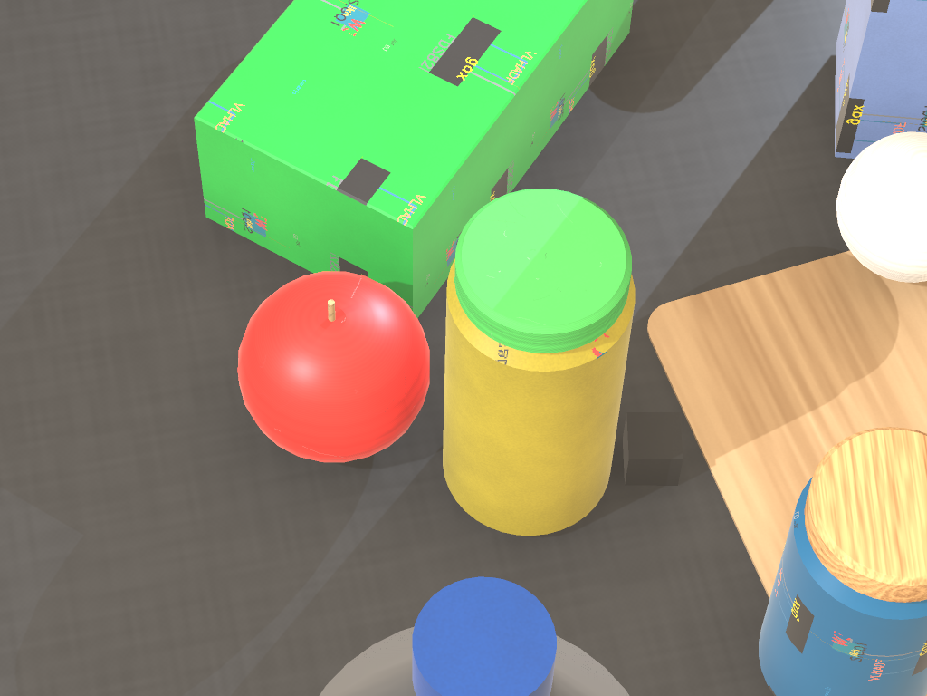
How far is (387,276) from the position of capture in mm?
890

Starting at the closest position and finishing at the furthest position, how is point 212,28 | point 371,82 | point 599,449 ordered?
1. point 599,449
2. point 371,82
3. point 212,28

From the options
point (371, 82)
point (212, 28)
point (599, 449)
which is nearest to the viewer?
point (599, 449)

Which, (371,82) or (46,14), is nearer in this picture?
(371,82)

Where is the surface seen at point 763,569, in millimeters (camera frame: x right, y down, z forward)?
(107, 79, 854)

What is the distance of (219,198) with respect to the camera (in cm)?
91.5

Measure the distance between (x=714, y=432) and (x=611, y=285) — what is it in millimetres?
146

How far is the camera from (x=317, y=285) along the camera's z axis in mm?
845

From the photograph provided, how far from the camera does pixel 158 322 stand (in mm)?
907

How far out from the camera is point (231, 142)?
0.88 m

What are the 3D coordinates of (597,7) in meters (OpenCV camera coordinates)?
(0.052, -0.132, 0.929)

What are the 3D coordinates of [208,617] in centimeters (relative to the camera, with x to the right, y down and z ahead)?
(-9.0, 9.5, 84.1)

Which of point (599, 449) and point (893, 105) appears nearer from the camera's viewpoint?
point (599, 449)

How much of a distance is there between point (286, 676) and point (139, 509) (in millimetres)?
85

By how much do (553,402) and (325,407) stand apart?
9.2 centimetres

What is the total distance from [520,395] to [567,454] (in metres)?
0.04

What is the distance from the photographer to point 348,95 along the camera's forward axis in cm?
88.6

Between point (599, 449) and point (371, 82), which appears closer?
point (599, 449)

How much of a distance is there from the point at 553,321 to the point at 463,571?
140mm

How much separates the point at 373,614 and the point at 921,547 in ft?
0.68

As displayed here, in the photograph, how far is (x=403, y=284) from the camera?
0.89 meters

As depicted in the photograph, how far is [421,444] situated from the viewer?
880mm

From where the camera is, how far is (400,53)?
2.942 feet
